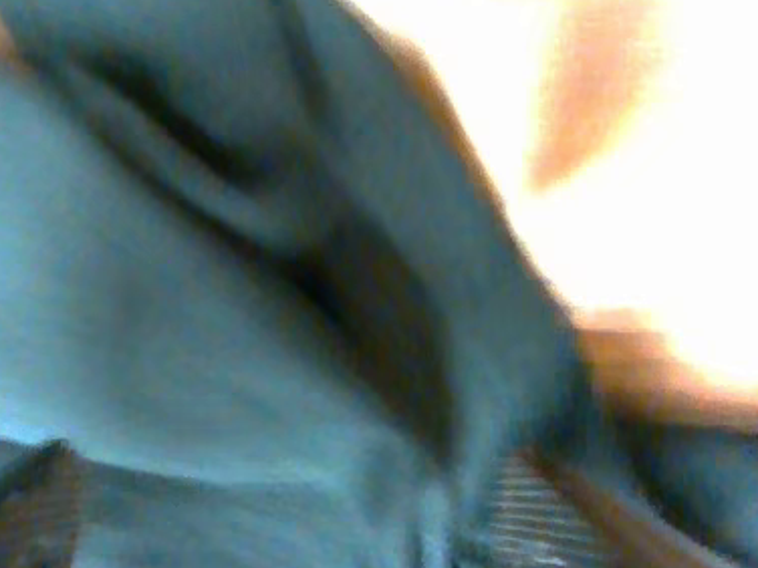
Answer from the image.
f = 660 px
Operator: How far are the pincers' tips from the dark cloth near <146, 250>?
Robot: Around 61 mm to the dark cloth near <146, 250>.
